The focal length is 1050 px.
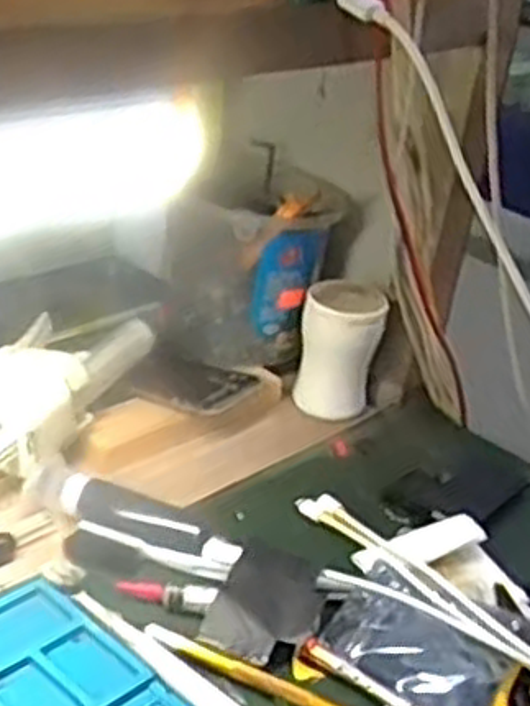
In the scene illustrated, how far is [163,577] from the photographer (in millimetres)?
547

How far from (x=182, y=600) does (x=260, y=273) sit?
24.8 centimetres

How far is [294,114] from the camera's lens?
30.45 inches

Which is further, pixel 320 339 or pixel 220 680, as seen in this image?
pixel 320 339

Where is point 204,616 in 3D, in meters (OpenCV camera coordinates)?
(-0.031, 0.133, 0.522)

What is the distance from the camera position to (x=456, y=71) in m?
0.617

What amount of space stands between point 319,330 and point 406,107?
0.603ft

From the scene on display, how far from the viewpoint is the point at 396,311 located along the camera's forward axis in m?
0.688

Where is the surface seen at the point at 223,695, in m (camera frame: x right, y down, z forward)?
(-0.019, 0.160, 0.480)

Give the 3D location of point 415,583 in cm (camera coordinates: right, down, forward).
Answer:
(8.0, 12.2, 55.1)

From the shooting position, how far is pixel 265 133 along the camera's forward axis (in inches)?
31.31

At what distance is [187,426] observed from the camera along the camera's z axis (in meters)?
0.661

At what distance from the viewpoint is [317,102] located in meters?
0.756

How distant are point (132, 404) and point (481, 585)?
0.234 metres

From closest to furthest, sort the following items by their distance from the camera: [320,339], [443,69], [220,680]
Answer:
1. [220,680]
2. [443,69]
3. [320,339]

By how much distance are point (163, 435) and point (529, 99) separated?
1.614m

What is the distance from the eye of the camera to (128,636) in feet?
1.662

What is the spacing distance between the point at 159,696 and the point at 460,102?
0.378 m

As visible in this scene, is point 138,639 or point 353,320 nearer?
point 138,639

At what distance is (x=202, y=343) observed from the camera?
2.447ft

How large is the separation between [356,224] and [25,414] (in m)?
0.289

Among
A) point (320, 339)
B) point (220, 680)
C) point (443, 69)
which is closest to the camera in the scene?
point (220, 680)
